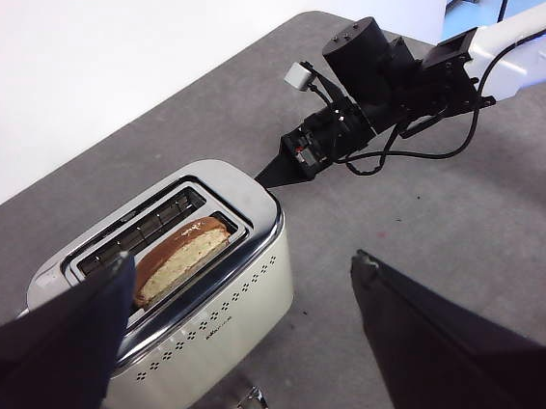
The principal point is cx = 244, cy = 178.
Along the camera's axes (x right, y down, z forward), how many centimeters is the toaster from the gripper's fingertips in x, in y, and in z? Make each value positive if it lies on that axis's positive side of the fingertips.
(-5.6, 12.2, 26.5)
What would the coordinates of the bread be in the camera's reference frame (x right, y down, z forward), in centimeters?
(-4.4, 5.9, 40.8)
